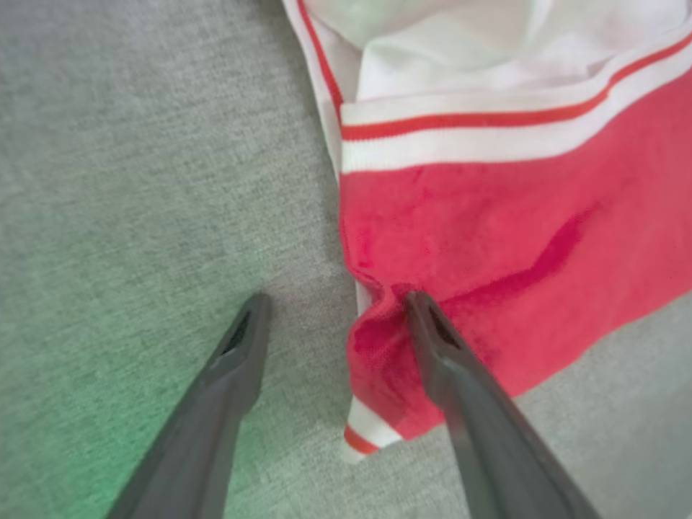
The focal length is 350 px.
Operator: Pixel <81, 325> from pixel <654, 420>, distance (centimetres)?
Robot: 23.9cm
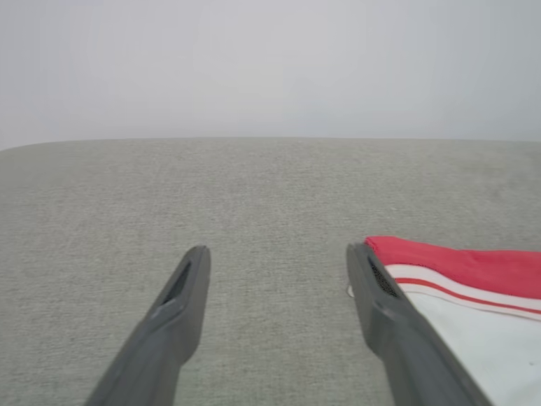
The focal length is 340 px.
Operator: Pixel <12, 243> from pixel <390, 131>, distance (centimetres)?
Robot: 55.9cm
